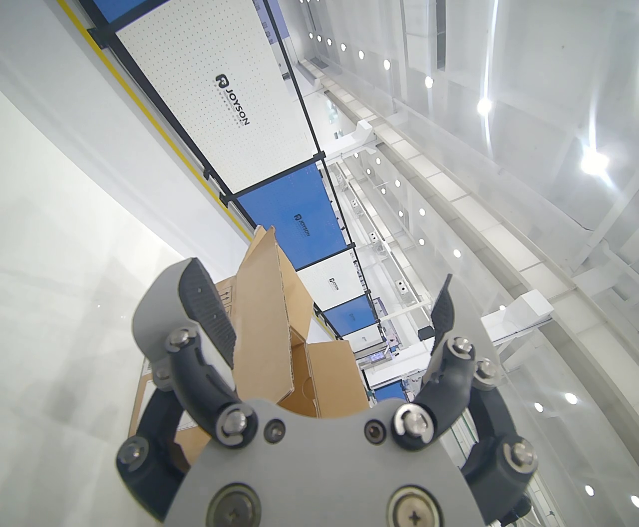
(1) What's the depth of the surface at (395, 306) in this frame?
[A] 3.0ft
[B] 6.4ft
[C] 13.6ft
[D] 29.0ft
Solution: D
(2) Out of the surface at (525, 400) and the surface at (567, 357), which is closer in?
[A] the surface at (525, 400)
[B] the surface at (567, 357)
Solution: B
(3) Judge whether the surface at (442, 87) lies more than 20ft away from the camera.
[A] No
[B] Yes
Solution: B
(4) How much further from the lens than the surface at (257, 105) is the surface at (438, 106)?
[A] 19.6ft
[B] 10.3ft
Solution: A
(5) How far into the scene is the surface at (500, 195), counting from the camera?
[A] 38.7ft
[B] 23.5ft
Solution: B
